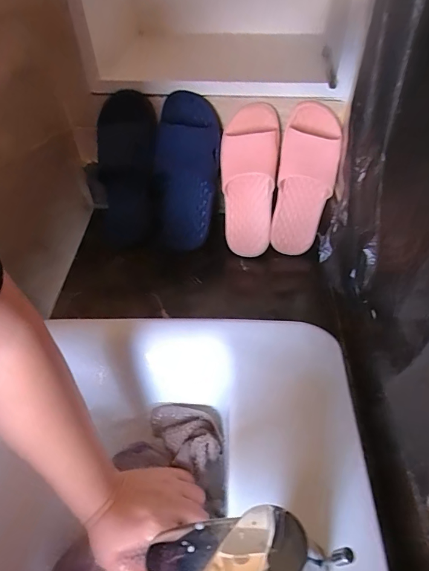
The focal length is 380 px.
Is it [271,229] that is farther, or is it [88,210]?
[88,210]

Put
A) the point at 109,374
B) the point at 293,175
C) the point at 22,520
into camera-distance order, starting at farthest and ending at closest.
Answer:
the point at 293,175, the point at 109,374, the point at 22,520

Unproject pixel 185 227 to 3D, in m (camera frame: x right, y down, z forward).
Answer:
(-0.058, -0.115, 0.751)

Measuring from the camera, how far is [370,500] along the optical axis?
360mm

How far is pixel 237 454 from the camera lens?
15.74 inches

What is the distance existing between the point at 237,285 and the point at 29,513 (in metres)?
0.58

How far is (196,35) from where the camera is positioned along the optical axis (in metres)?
0.80

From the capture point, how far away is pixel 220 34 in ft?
2.57

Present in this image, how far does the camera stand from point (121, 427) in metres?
0.49

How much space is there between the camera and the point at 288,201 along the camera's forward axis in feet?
2.29

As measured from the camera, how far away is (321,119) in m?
0.66

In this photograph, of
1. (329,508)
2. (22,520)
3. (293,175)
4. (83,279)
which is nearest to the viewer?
(329,508)

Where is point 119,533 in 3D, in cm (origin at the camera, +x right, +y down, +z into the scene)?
(-9.2, 24.2, 37.2)

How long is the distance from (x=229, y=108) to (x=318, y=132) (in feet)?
0.52

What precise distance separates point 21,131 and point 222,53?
0.46 metres

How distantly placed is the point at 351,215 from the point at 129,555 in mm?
416

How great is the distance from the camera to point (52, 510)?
43.0cm

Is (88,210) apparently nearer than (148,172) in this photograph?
No

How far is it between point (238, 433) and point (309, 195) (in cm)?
44.7

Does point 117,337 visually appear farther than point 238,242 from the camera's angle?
No

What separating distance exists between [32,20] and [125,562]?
2.468ft

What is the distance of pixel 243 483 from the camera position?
383mm

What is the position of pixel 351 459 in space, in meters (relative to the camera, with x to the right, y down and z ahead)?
(0.138, 0.174, 0.383)
